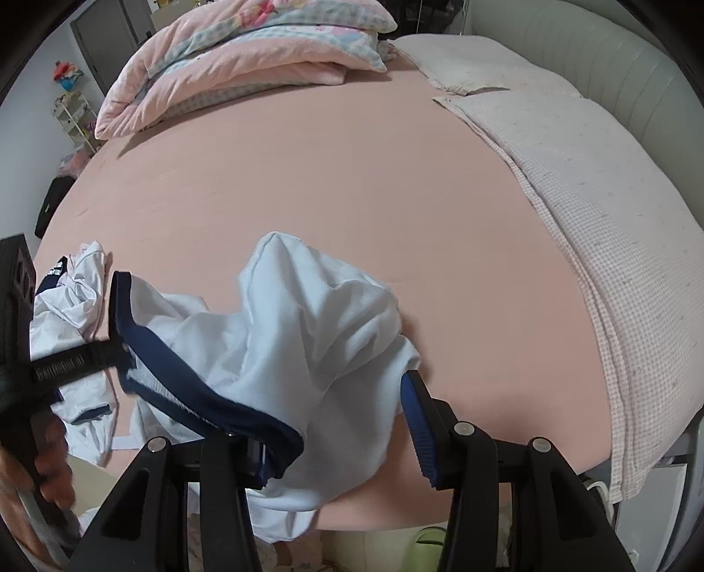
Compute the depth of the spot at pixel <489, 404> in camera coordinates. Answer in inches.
8.1 inches
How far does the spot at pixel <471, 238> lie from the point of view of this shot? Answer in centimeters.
27.6 centimeters
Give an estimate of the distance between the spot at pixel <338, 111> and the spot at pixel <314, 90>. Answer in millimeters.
167 millimeters
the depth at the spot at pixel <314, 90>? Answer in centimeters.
49.4 centimeters
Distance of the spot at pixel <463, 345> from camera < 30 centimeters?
Yes
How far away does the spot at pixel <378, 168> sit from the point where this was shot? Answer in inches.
13.3 inches
